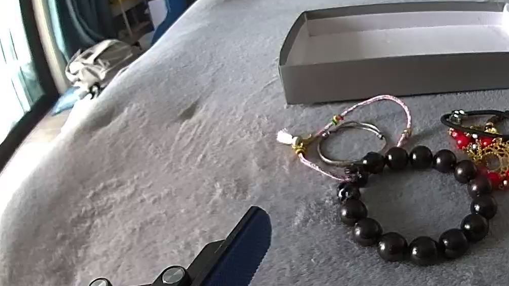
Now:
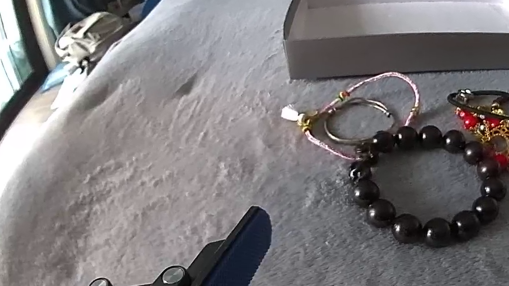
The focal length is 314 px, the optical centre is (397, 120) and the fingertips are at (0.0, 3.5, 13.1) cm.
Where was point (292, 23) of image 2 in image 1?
[290, 49]
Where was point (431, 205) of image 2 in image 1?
[420, 224]
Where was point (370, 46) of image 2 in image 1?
[367, 69]
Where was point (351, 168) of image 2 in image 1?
[340, 188]
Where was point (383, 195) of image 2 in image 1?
[371, 214]
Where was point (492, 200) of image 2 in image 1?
[482, 218]
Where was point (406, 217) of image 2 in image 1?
[391, 235]
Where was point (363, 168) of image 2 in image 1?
[351, 188]
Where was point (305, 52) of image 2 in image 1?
[302, 76]
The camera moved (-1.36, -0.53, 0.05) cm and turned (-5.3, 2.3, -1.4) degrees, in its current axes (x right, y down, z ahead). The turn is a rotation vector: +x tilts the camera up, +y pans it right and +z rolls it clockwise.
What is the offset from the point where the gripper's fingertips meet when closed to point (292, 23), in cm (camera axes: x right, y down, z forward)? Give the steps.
In image 1: (290, 49)
Lens distortion: too large to triangulate
Estimated depth: about 27.3 cm
Right of the camera: about -9.9 cm
Down from the camera: about -9.1 cm
From the fingertips = (right, down, depth) - fingertips = (-9.9, -9.1, 27.3) - (0.0, 3.5, 13.1) = (-9.9, -12.6, 14.2) cm
Between the fingers? no
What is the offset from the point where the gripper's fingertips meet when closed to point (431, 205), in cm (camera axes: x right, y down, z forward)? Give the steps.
In image 1: (420, 224)
Lens distortion: small
With the camera's turn undone = (420, 224) rotated by (5.3, -2.3, 1.4) degrees = (405, 193)
Disparity in x = 405 - 431 = -26 px
Pixels from centre = 405 - 397 = 8 px
Depth = (focal length * move right - pixels from centre * move ahead) / disparity = (314 * (-1.36) - 8 * 0.05) / (-26) = (-427.04 - 0.4) / (-26) = -427.44 / (-26) = 16.4 cm
Right of the camera: about 1.8 cm
Down from the camera: about 4.6 cm
From the fingertips = (right, down, depth) - fingertips = (1.8, 4.6, 16.4) - (0.0, 3.5, 13.1) = (1.8, 1.1, 3.3) cm
Between the fingers? no
